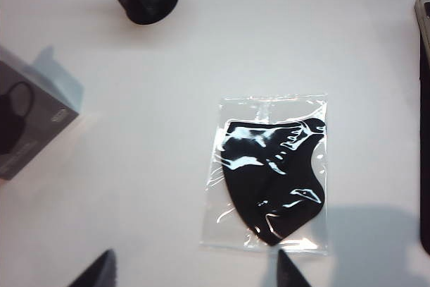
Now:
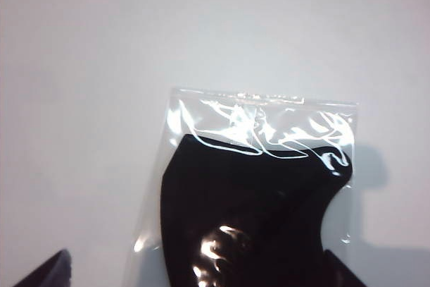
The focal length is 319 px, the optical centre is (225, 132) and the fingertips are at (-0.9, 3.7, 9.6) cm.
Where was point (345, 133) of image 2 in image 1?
[321, 110]
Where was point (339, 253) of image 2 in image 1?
[319, 179]
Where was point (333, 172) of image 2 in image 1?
[315, 132]
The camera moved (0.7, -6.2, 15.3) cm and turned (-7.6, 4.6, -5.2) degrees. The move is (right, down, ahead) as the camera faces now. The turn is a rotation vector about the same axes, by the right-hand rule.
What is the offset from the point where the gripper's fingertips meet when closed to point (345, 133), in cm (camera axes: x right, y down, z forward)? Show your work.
Match in image 1: (321, 110)
Lens distortion: small
With the camera's turn undone = (321, 110) rotated by (7.6, -4.6, 5.2) degrees = (298, 75)
Shift in y = 75 - 133 = -58 px
Pixels from centre = 75 - 132 = -57 px
Depth = (focal length * move down - pixels from centre * move ahead) / shift = (319 * (-6.2) - (-57) * 15.3) / (-58) = (-1977.8 - (-872.1)) / (-58) = -1105.7 / (-58) = 19.1 cm
Right of the camera = (x - centre x) * depth / focal length = (345 - 225) * 19.1 / 319 = 7.2 cm
Down from the camera = (y - centre y) * depth / focal length = (133 - 132) * 19.1 / 319 = 0.1 cm
From the fingertips = (right, down, depth) - fingertips = (7.2, 0.1, 19.1) - (-0.9, 3.7, 9.6) = (8.1, -3.6, 9.5) cm
Between the fingers? no
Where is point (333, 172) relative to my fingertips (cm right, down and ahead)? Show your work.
Match in image 1: (315, 132)
Lens distortion: small
With the camera's turn undone = (315, 132) rotated by (7.6, -4.6, 5.2) degrees = (290, 97)
Shift in y = 97 - 172 = -75 px
Pixels from centre = 97 - 132 = -35 px
Depth = (focal length * move down - pixels from centre * move ahead) / shift = (319 * (-6.2) - (-35) * 15.3) / (-75) = (-1977.8 - (-535.5)) / (-75) = -1442.3 / (-75) = 19.2 cm
Right of the camera = (x - centre x) * depth / focal length = (333 - 225) * 19.2 / 319 = 6.5 cm
Down from the camera = (y - centre y) * depth / focal length = (172 - 132) * 19.2 / 319 = 2.4 cm
From the fingertips = (right, down, depth) - fingertips = (6.5, 2.4, 19.2) - (-0.9, 3.7, 9.6) = (7.4, -1.3, 9.6) cm
Between the fingers? no
